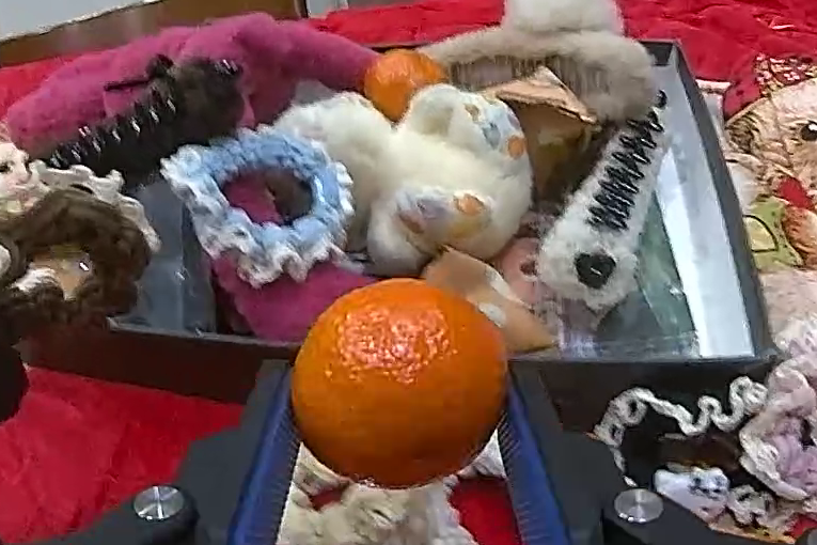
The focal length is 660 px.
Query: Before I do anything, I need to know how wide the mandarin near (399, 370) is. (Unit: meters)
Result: 0.035
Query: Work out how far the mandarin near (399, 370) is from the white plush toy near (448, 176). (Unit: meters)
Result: 0.142
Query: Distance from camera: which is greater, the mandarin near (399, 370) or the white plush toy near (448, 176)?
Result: white plush toy
